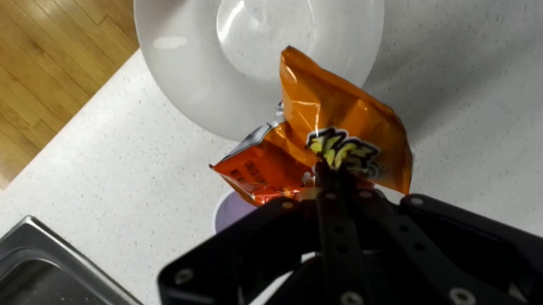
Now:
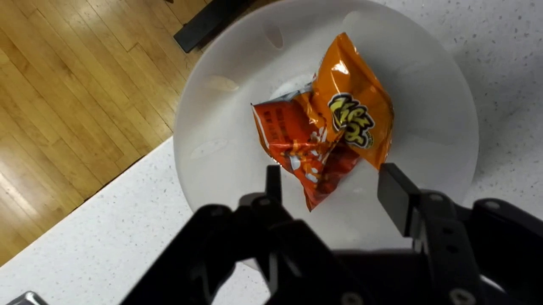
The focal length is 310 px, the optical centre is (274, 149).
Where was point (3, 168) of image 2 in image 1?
out of view
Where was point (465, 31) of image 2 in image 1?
out of view
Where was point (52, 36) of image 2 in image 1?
[18, 15]
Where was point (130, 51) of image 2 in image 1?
[100, 24]
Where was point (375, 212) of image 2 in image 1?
hidden
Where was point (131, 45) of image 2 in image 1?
[101, 17]
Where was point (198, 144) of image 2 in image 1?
[158, 31]
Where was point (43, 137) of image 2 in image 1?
[23, 120]
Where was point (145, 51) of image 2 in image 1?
[116, 23]
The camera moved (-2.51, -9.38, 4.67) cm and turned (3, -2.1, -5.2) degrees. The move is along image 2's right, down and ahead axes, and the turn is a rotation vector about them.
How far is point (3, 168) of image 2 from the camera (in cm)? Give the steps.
In image 1: out of view, so can't triangulate
Depth ≈ 134.2 cm
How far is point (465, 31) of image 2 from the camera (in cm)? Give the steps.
In image 1: out of view, so can't triangulate
Depth ≈ 25.5 cm
